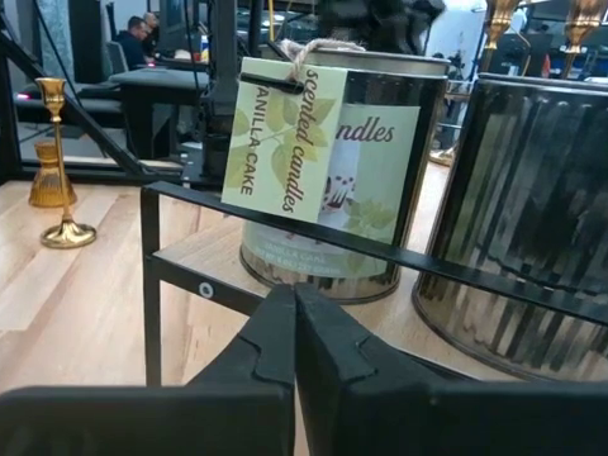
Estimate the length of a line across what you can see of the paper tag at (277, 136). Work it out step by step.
Real size ~ 3.5 cm
Edges: (232, 129), (332, 146)
Apparent size = sqrt((332 - 232)**2 + (146 - 129)**2) = 101 px
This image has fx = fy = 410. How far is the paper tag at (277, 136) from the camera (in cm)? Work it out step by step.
Depth = focal length * real size / apparent size = 410 * 3.5 / 101 = 14.2 cm
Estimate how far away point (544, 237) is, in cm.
12.5
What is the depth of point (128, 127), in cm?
120.3
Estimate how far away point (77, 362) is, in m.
0.327
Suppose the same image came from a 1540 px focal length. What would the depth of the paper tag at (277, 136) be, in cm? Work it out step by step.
Depth = focal length * real size / apparent size = 1540 * 3.5 / 101 = 53.4 cm
